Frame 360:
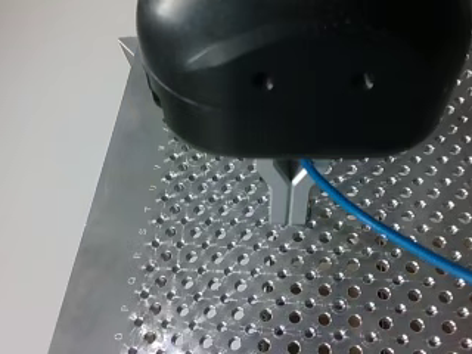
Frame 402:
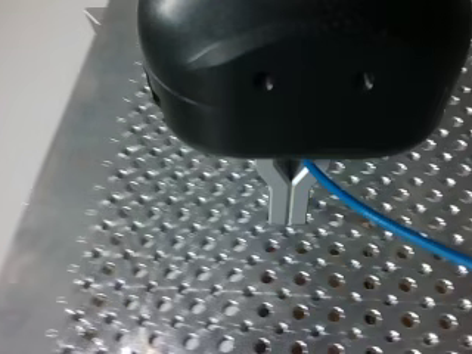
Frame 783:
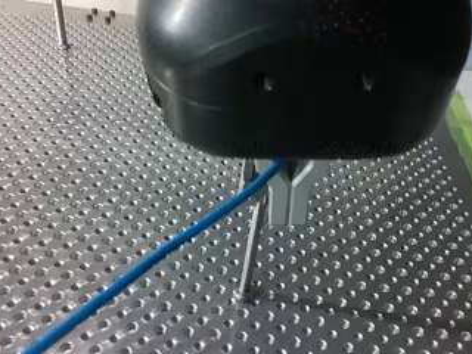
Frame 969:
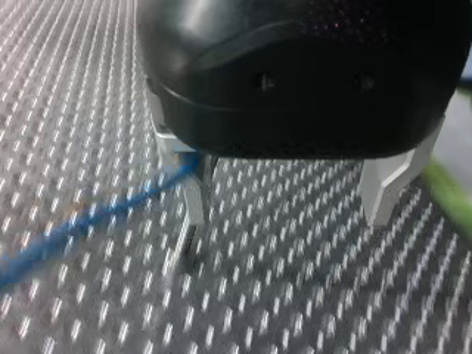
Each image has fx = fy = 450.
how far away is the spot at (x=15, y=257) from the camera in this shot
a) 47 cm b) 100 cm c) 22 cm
c
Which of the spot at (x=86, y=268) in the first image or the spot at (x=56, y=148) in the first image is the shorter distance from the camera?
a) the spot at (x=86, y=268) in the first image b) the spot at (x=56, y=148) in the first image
a
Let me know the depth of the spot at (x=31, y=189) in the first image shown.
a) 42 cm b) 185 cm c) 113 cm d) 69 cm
a
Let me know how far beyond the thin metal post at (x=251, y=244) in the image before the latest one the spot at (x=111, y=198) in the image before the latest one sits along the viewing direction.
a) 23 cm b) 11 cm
b
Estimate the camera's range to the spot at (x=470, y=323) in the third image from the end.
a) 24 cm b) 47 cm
a
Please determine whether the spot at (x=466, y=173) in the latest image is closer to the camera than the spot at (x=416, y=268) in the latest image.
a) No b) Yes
a
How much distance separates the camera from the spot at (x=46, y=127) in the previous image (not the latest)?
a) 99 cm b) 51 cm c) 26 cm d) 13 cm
b
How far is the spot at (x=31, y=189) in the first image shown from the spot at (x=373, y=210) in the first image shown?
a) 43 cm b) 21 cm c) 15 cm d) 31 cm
d
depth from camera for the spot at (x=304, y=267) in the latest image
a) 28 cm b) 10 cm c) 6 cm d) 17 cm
a
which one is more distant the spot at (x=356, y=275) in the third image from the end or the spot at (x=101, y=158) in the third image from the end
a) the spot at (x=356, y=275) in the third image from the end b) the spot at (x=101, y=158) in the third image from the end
b
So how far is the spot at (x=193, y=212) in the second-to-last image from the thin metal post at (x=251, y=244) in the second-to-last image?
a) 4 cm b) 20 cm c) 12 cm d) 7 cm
c
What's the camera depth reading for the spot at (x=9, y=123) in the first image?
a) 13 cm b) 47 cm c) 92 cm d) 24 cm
b
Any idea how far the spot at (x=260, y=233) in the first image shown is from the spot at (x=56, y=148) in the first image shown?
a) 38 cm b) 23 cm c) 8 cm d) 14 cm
b
